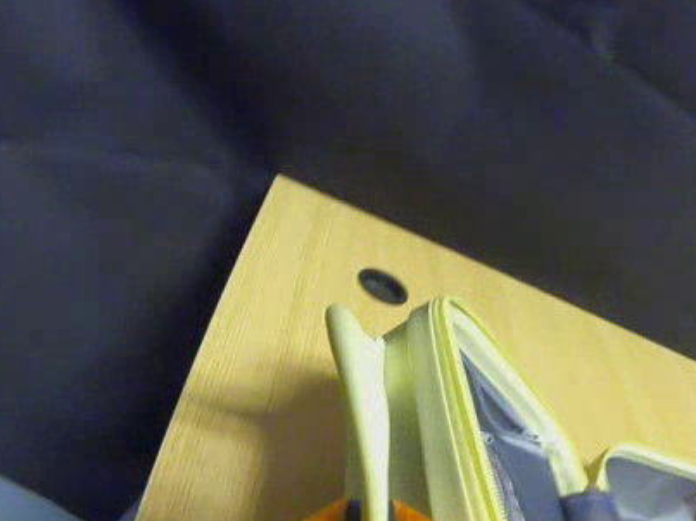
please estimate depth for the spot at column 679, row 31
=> Approximately 448 mm.
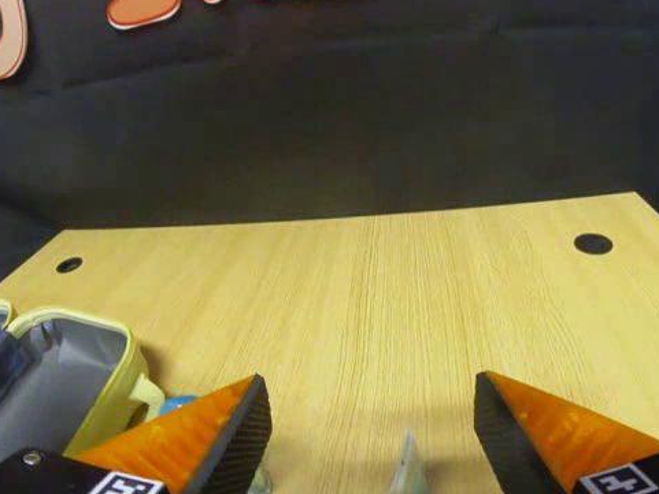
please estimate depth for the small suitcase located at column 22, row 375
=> Approximately 430 mm.
